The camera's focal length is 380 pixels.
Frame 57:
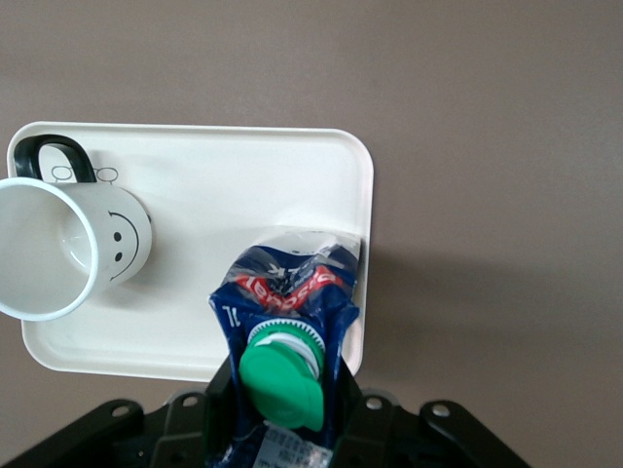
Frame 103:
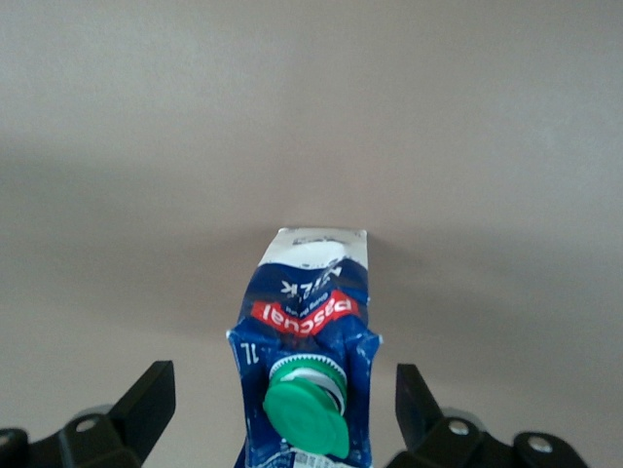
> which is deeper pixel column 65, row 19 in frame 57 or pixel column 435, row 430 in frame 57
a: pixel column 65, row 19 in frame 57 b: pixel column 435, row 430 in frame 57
a
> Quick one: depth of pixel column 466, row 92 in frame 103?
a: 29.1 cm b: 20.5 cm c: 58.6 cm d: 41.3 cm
a
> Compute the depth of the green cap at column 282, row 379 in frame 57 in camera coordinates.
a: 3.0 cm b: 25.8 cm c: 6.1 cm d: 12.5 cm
d
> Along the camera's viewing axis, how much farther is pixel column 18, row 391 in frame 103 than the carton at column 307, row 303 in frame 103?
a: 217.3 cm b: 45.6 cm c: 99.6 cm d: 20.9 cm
d
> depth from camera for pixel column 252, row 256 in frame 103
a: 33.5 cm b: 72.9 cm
a
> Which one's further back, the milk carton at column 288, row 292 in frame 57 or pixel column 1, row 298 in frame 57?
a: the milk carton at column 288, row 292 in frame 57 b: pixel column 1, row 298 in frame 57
b
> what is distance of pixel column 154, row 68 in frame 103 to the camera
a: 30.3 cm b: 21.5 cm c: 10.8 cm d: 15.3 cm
a
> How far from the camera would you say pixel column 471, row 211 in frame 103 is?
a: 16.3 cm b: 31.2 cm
b
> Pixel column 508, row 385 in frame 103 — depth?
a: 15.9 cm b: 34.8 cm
b
